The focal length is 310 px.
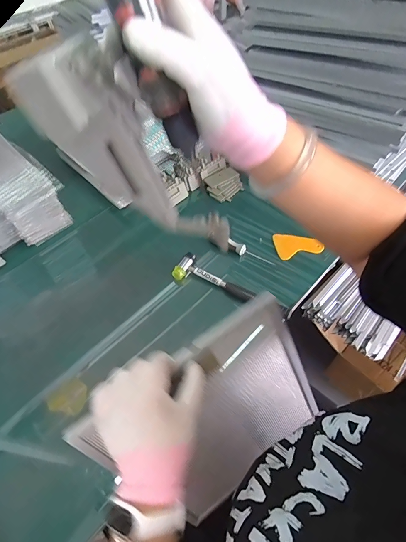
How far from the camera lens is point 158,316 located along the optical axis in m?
0.775

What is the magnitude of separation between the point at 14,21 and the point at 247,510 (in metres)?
2.851

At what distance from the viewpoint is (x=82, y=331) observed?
1.064 meters

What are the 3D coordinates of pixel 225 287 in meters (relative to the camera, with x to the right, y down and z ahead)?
(0.044, 0.031, 0.618)

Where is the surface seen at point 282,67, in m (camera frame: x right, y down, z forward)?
(0.147, -0.376, 0.571)

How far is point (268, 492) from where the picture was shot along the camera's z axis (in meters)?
0.296

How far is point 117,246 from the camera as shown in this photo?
3.076 ft

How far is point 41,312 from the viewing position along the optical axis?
1003 mm

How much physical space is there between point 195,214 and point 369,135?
0.412 m

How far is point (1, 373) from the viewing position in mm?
950

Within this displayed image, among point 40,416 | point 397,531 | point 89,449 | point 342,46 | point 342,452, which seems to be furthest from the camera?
point 40,416

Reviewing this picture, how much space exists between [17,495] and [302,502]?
0.925m

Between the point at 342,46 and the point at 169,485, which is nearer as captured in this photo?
the point at 169,485

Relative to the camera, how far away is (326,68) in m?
0.536

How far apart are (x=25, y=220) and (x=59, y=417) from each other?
697 millimetres

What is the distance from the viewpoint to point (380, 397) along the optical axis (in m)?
0.301

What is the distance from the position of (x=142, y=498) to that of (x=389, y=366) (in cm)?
77.1

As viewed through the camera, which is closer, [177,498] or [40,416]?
[177,498]

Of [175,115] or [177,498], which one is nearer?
[175,115]

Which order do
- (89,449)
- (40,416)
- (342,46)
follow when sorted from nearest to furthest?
(89,449) < (342,46) < (40,416)

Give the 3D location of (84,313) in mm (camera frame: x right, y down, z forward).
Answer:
(-399, 142, 1053)

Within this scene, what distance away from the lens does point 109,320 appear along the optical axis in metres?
1.083

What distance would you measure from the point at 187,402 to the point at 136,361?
7.3 centimetres
